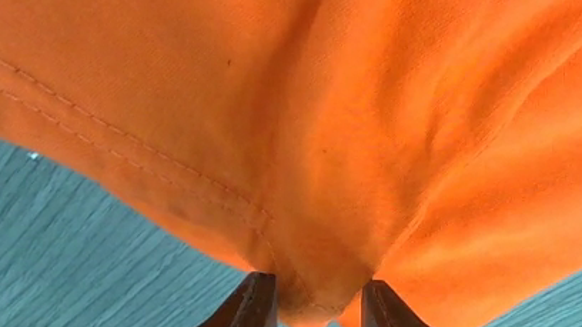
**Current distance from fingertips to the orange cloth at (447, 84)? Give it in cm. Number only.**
6.1

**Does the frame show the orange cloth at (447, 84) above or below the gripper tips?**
above

